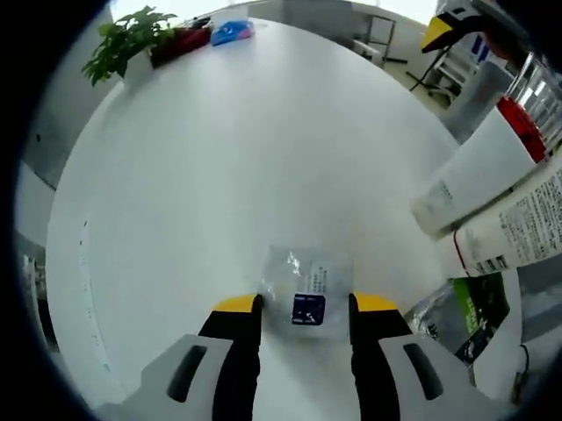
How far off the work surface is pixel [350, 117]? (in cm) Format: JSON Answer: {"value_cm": 0.0}
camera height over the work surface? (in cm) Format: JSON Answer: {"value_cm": 13.5}
